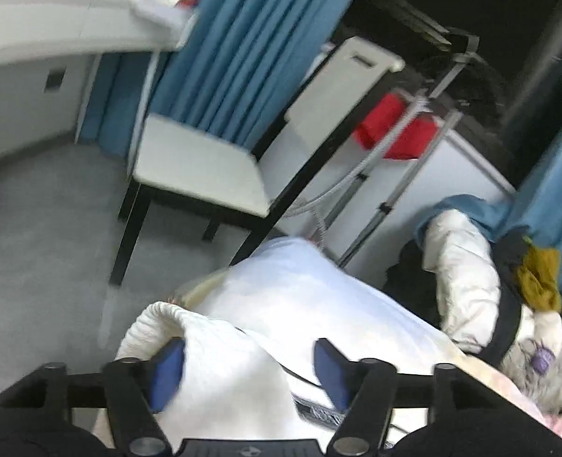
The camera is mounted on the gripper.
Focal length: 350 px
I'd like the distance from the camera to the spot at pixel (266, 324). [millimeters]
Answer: 309
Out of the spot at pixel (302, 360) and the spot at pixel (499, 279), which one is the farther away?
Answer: spot at pixel (499, 279)
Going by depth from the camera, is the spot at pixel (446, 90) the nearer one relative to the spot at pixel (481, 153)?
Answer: yes
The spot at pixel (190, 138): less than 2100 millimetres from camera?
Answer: yes
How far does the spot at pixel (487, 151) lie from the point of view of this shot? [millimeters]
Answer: 1387
